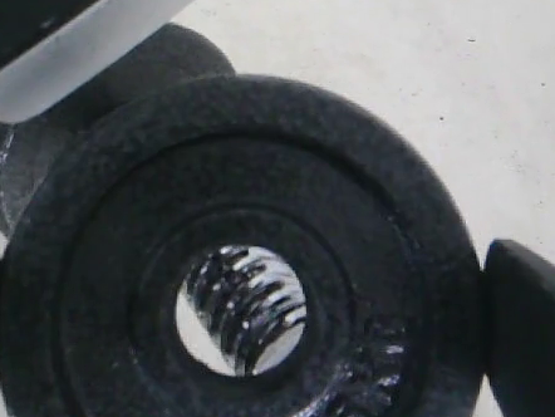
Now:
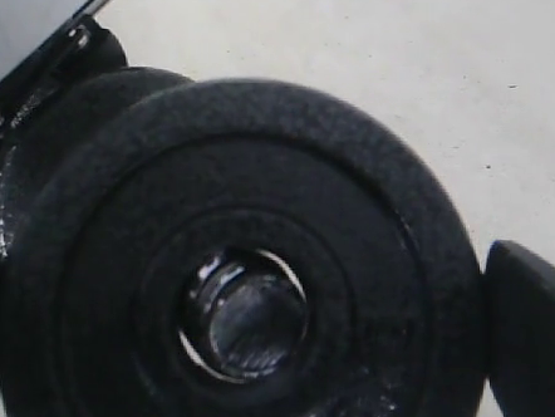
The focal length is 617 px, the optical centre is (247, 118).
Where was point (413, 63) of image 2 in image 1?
[382, 1]
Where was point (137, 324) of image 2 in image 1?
moved
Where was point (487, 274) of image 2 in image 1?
on the gripper
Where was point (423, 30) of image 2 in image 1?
out of view
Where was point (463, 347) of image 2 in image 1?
moved
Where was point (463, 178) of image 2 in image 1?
[418, 127]
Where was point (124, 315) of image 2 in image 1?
moved
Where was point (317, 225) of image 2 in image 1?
moved
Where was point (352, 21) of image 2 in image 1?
out of view
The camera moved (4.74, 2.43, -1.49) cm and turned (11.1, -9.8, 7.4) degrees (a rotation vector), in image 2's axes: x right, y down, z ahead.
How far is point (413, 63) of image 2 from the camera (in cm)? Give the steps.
In image 1: (382, 1)
Lens distortion: small
With the camera's turn undone = (382, 1) rotated by (-11.1, 9.8, -7.4) degrees = (485, 95)
Parallax in x = 485 - 413 = 72 px
Pixels from centre = 485 - 247 = 238 px
Depth = (focal length × move right - pixels from centre × move ahead) / parallax = (617 × 4.74 - 238 × (-1.49)) / 72 = (2924.58 - (-354.62)) / 72 = 3279.2 / 72 = 45.5 cm
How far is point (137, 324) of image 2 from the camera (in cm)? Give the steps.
In image 1: it moved, so can't triangulate
Depth ≈ 11.5 cm
